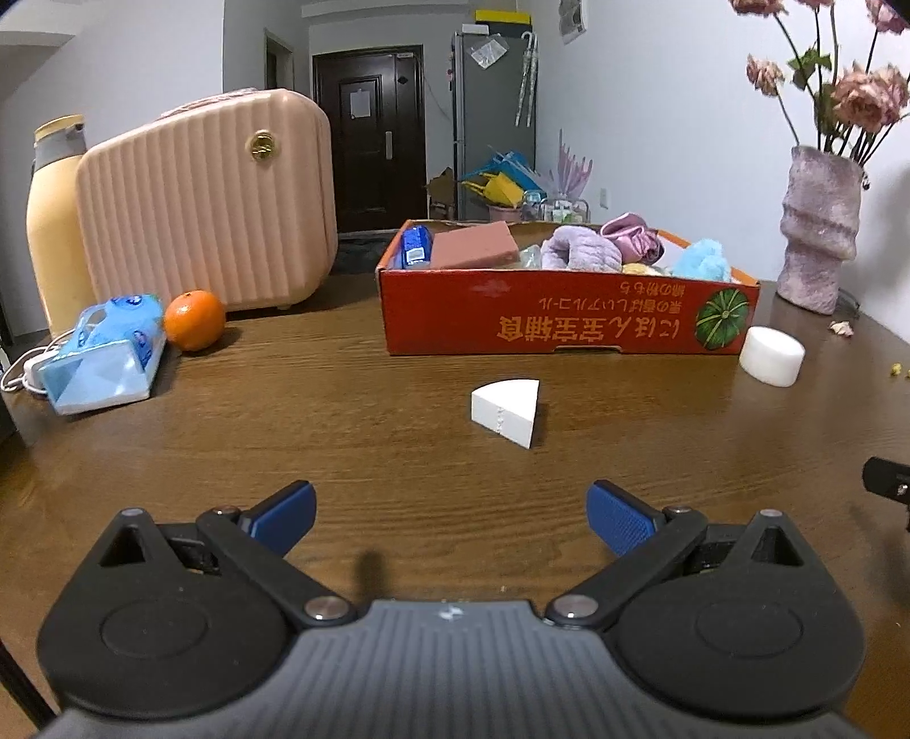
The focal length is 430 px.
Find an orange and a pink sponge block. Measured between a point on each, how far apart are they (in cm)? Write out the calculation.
Orange: at (194, 316), depth ≈ 33.3 cm
Pink sponge block: at (478, 247), depth ≈ 33.2 cm
Gap in the image plane ≈ 26.0 cm
Depth gap = 33.3 - 33.2 = 0.1 cm
Total distance = √(gap in the image plane² + depth gap²) = √(26.0² + 0.1²) = 26.0 cm
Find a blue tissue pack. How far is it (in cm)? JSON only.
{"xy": [106, 365], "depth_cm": 25.4}
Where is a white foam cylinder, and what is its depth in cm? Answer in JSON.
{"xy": [772, 355], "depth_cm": 27.7}
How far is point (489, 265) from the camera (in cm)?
31.3
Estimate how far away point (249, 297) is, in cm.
40.1
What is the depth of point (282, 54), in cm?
278.7
